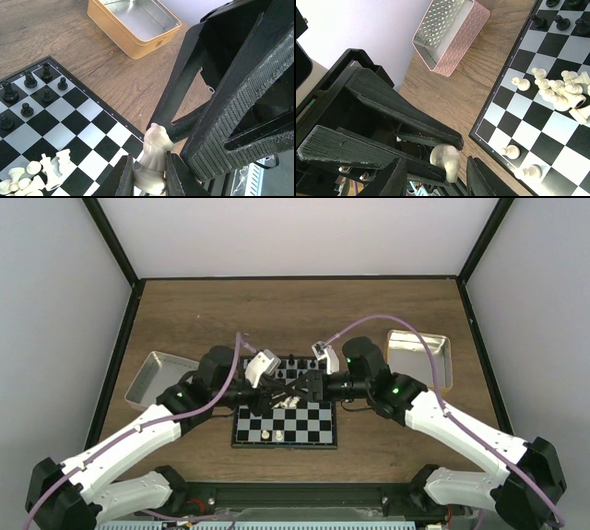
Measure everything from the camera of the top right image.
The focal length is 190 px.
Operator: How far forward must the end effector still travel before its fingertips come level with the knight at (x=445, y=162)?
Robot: 0.7 centimeters.
